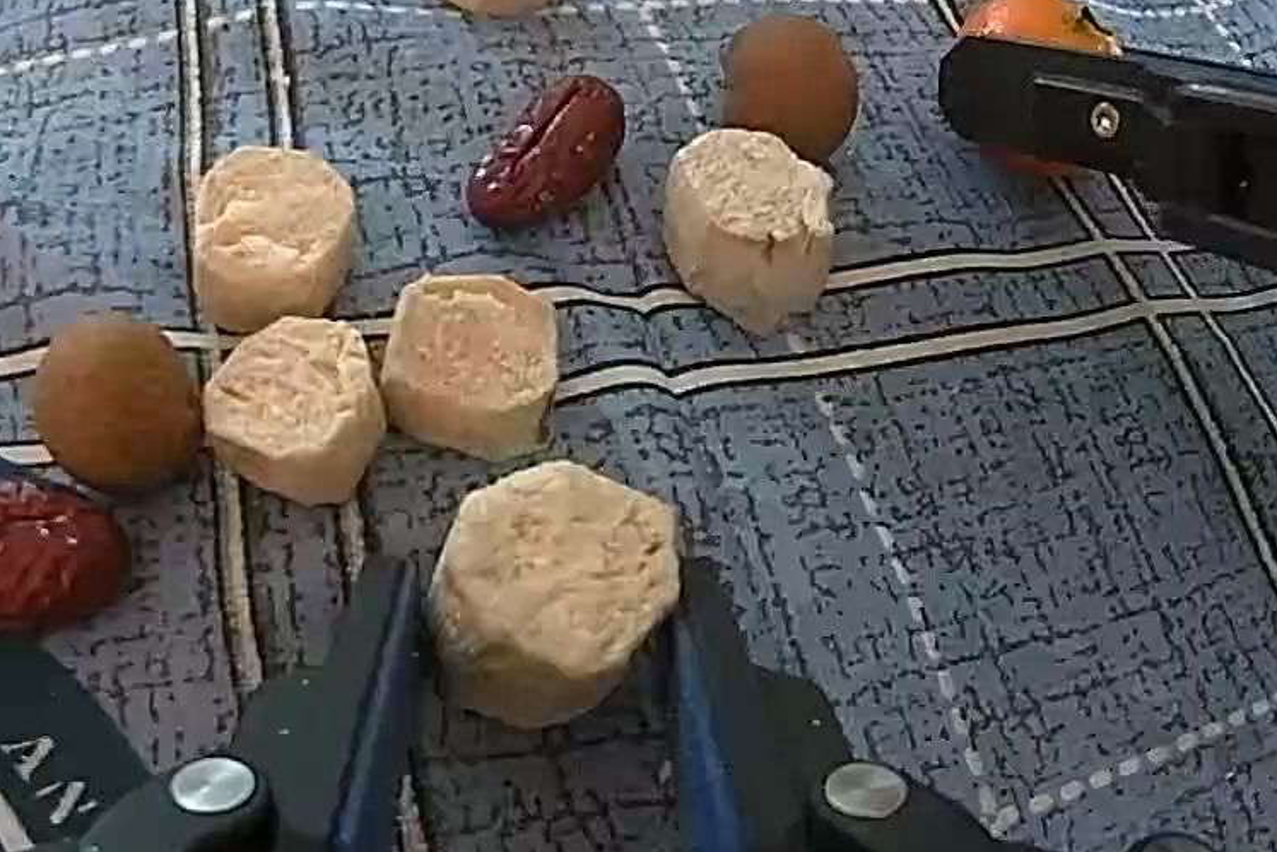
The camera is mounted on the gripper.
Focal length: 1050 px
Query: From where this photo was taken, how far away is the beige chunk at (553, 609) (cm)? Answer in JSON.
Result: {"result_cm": 10.7}
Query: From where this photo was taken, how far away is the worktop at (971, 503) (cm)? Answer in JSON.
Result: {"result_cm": 14.1}
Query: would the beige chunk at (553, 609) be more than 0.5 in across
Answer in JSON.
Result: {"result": true}
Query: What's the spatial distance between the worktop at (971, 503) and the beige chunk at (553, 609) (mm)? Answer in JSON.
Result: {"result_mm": 70}
